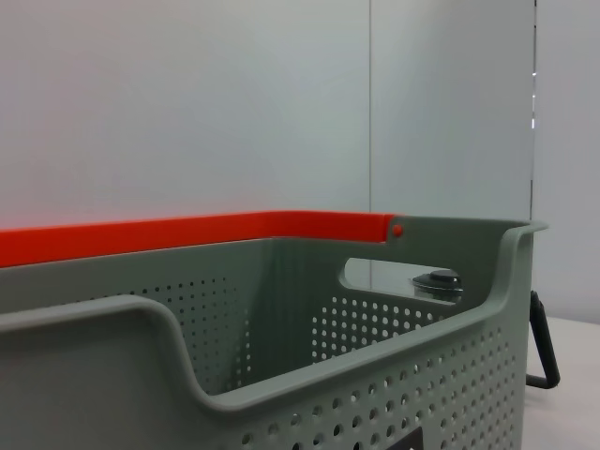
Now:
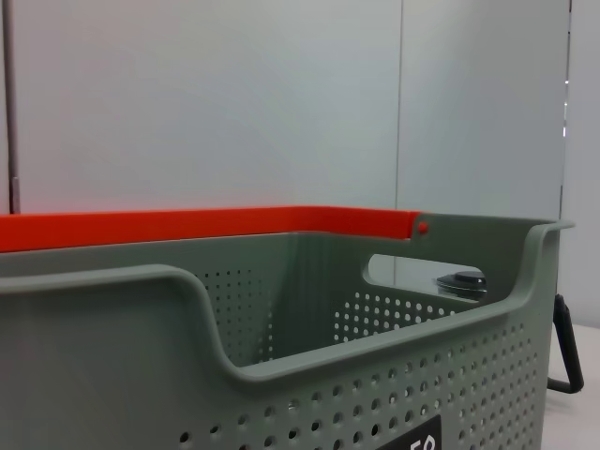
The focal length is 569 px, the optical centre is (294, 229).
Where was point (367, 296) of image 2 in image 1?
[344, 301]
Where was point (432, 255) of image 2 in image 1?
[408, 258]
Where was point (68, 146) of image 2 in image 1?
[31, 159]
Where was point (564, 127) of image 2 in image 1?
[533, 120]
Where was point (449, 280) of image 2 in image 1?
[425, 280]
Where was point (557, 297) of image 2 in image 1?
[532, 294]
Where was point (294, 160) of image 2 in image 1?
[267, 165]
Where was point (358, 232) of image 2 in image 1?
[333, 236]
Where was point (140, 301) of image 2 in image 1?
[106, 335]
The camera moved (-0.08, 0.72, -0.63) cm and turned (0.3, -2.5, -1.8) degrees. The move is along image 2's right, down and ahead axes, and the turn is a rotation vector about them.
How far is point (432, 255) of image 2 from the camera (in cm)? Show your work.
In image 1: (408, 258)
Lens distortion: small
Corrected for the turn = (408, 258) rotated by (-0.3, 2.5, 1.8) degrees = (433, 265)
Shift in y = 265 − 255 = 10 px
Pixels from centre = 265 − 229 = 36 px
Depth = (focal length × move down − pixels from centre × move ahead) ÷ shift = (569 × 0.72 − 36 × (-0.63)) ÷ 10 = (409.68 − (-22.68)) ÷ 10 = 432.36 ÷ 10 = 43.2 cm
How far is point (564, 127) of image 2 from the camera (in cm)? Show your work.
In image 1: (533, 120)
Lens distortion: small
Corrected for the turn = (533, 120) rotated by (-0.3, 2.5, 1.8) degrees = (566, 129)
Shift in x = 566 − 564 = 2 px, too small to triangulate
Depth by eye ≈ 89.2 cm
